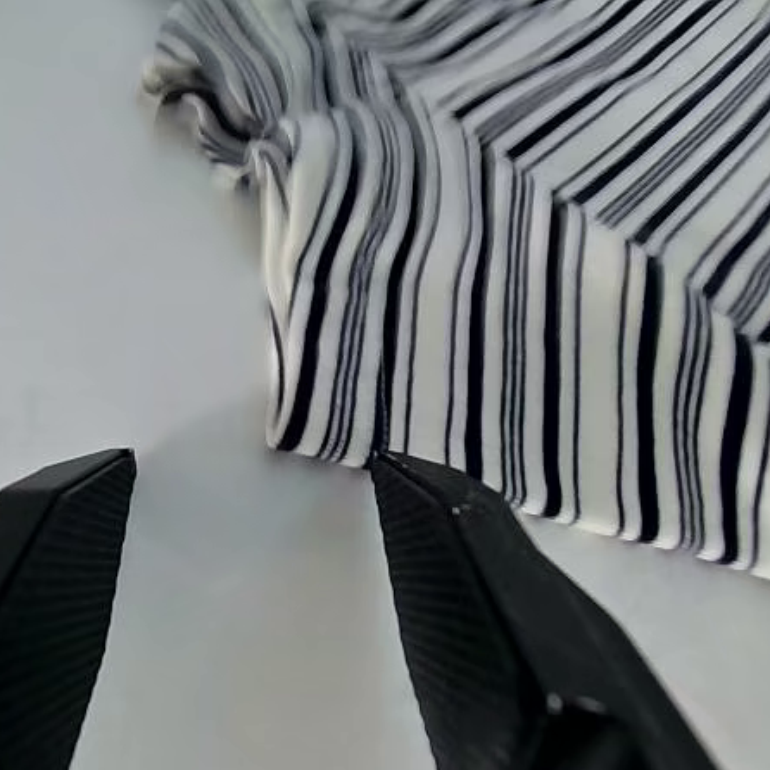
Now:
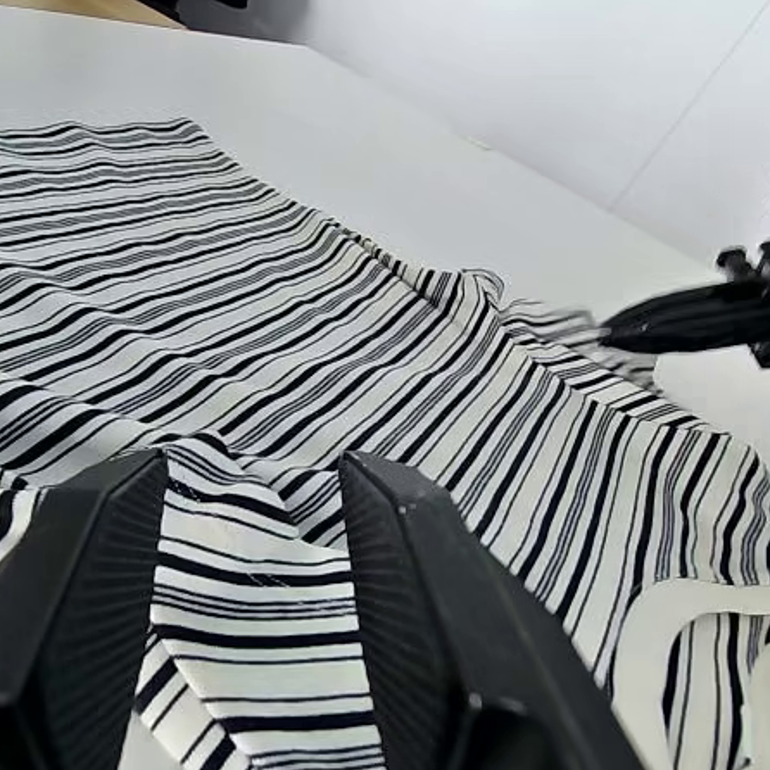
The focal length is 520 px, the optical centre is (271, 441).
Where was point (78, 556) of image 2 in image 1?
on the gripper
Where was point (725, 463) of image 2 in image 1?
out of view
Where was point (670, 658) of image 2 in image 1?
out of view
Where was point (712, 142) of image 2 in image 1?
out of view
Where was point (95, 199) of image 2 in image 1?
out of view
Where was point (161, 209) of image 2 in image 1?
out of view
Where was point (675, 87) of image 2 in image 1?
out of view
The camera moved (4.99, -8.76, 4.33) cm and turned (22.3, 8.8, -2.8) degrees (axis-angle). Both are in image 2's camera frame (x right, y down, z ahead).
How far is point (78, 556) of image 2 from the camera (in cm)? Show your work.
In image 1: it moves with the camera, so can't triangulate
Depth by eye ≈ 6.3 cm
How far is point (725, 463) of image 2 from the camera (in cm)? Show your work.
In image 1: out of view, so can't triangulate
Depth by eye ≈ 27.9 cm
